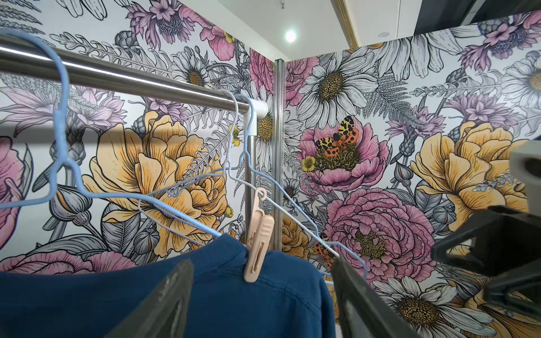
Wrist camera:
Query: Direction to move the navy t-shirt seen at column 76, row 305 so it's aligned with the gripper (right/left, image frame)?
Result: right
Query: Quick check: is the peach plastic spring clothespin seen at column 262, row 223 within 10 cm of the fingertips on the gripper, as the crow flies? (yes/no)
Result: Yes
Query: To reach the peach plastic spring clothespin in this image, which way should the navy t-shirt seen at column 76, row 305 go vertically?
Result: up
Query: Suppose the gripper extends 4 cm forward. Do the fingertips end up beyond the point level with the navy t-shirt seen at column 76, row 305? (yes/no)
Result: Yes
